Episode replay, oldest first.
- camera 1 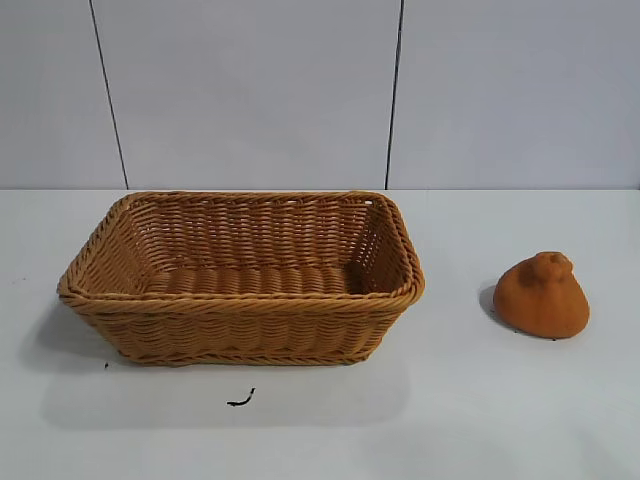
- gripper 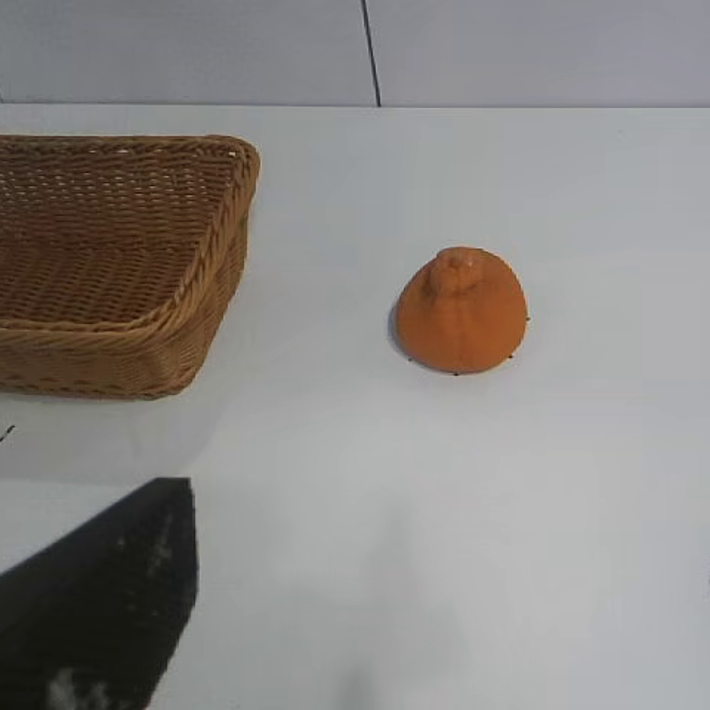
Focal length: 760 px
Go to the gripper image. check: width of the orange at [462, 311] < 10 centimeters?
yes
